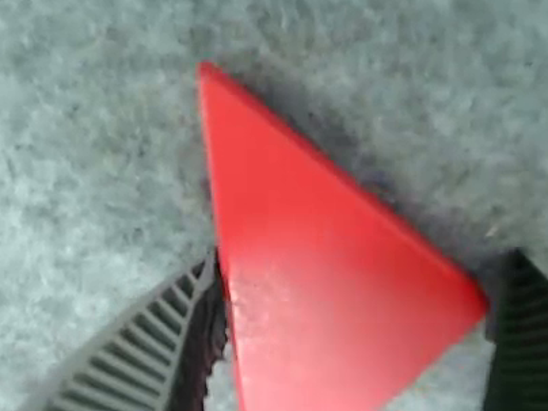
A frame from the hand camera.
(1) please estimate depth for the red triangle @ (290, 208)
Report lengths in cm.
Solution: Relative to the camera, the red triangle @ (290, 208) sits at a depth of 10.3 cm.
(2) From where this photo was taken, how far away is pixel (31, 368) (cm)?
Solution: The scene depth at pixel (31, 368) is 12.7 cm.
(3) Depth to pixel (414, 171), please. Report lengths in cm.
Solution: The scene depth at pixel (414, 171) is 10.8 cm.
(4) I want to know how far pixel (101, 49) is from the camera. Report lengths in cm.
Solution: The distance from the camera to pixel (101, 49) is 10.0 cm.
